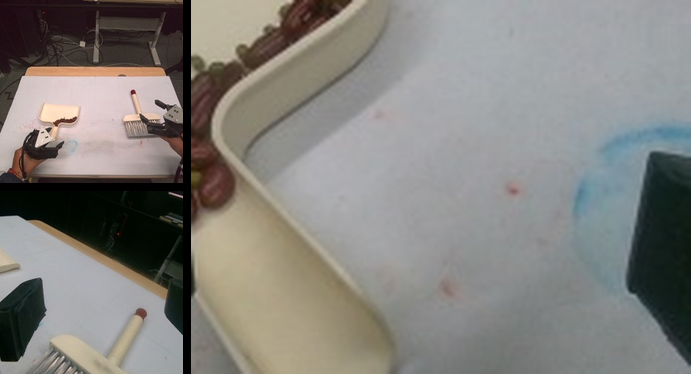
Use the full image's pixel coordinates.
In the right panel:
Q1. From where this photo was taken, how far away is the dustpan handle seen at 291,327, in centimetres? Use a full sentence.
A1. The dustpan handle seen at 291,327 lies at roughly 14.0cm from the camera.

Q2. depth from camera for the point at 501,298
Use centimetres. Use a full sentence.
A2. The distance from the camera to the point at 501,298 is 14.0cm.

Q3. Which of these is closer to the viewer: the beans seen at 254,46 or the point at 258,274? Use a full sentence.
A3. Comparing the beans seen at 254,46 with the point at 258,274, the nearer to the camera is the point at 258,274.

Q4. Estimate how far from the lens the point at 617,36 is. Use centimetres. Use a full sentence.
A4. From where the picture was taken, the point at 617,36 is about 17.8cm away.

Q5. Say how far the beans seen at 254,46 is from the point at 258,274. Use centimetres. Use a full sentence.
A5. A string stretched from the beans seen at 254,46 to the point at 258,274 would measure 7.1cm.

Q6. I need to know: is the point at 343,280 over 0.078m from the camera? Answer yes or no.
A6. Yes.

